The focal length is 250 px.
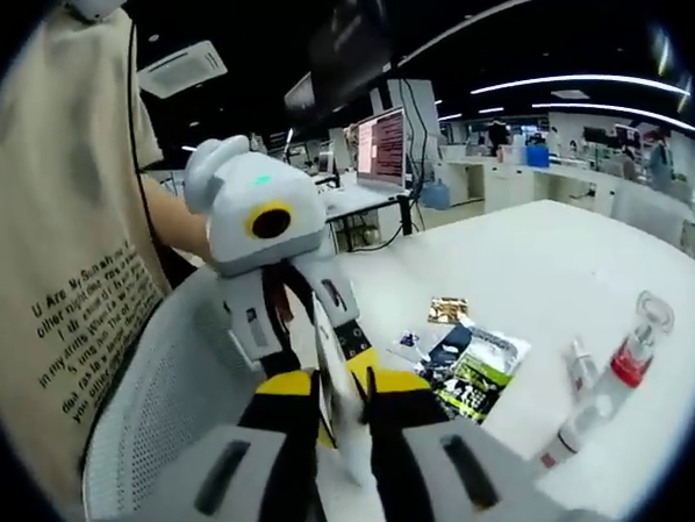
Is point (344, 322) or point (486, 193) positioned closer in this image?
point (344, 322)

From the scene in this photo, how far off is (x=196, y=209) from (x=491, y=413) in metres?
0.314

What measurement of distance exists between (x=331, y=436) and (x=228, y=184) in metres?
0.150

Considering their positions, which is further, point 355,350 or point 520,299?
point 520,299

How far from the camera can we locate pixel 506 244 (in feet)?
1.726

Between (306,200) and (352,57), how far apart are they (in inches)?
23.63

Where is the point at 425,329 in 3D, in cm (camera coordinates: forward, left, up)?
(33.7, -11.5, -10.1)

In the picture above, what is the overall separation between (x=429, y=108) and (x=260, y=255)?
515.9 centimetres

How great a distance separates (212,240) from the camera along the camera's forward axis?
0.414 ft

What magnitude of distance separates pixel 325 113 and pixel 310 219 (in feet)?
2.744

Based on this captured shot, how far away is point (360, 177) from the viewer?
87.1cm

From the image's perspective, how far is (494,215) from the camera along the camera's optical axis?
2.440ft

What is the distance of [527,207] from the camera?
76.9 centimetres

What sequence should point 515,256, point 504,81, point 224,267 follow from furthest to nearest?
point 504,81
point 515,256
point 224,267

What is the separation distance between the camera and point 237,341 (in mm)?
137

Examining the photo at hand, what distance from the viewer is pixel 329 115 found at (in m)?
0.790

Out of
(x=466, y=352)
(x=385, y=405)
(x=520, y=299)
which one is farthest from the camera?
(x=520, y=299)

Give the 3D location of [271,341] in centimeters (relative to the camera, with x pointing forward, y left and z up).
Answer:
(13.9, 4.7, -4.9)

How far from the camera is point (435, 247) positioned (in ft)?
1.962

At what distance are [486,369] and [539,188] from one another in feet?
9.070

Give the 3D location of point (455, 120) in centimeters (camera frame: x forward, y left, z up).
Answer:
(441.2, -240.6, 312.8)

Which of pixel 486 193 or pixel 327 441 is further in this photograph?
pixel 486 193

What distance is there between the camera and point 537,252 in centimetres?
45.1
